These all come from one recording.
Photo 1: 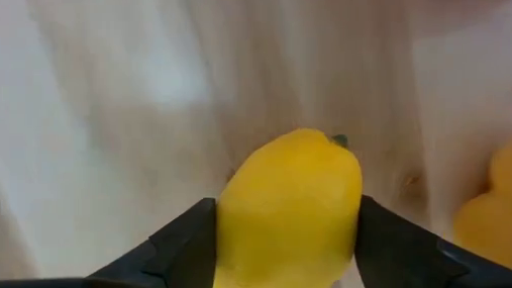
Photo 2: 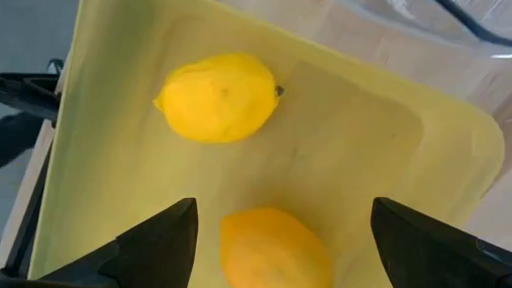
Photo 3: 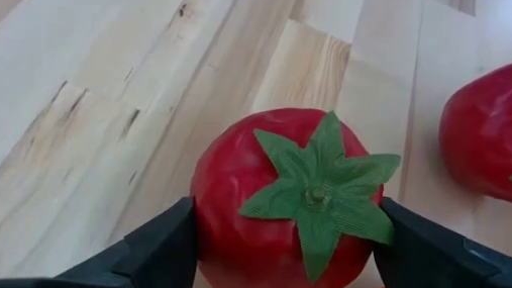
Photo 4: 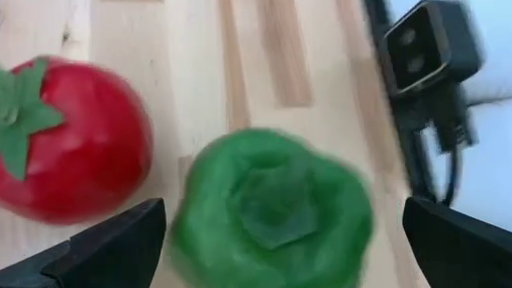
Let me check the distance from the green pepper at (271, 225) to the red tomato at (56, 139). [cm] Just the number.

8.2

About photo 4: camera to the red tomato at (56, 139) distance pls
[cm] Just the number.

11.1

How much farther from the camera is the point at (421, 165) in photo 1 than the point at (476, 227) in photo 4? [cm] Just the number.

5.6

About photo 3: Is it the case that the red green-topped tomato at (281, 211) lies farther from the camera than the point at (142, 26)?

no

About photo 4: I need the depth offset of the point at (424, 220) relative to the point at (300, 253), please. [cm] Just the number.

-2.4

